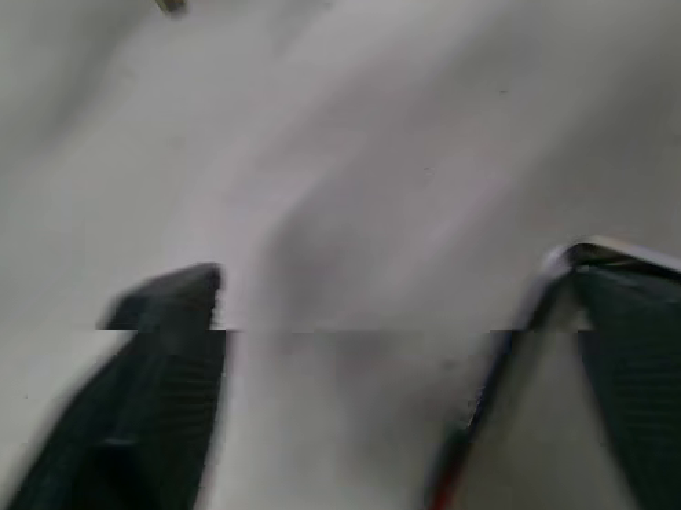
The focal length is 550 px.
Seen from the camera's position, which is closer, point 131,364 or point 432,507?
point 131,364

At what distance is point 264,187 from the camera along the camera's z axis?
13.1cm

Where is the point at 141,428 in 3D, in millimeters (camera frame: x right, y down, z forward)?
(-23, 20, 62)

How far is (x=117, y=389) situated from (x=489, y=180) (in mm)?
81

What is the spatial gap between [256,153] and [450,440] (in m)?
0.080

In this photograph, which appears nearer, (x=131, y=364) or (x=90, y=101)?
(x=131, y=364)

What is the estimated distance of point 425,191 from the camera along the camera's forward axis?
0.118 m

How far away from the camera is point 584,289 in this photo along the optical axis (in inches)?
3.58

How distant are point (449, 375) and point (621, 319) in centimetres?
3.3

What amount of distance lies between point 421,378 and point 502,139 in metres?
0.053

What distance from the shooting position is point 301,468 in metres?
0.102

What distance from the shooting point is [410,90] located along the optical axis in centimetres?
12.7

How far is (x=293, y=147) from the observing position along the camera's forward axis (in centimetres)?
13.2

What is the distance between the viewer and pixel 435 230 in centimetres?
11.4

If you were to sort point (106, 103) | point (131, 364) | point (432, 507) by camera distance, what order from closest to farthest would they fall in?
1. point (131, 364)
2. point (432, 507)
3. point (106, 103)

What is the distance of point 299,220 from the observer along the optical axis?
12.5 cm

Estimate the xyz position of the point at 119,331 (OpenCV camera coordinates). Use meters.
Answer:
(-0.030, 0.011, 0.074)

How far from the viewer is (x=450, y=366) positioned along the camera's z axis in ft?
0.336

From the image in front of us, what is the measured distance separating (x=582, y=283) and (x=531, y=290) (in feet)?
0.039

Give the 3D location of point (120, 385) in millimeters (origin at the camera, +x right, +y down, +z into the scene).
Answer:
(-27, 16, 65)

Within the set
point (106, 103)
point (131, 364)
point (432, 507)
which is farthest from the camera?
point (106, 103)

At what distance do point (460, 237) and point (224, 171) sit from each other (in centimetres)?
6.1
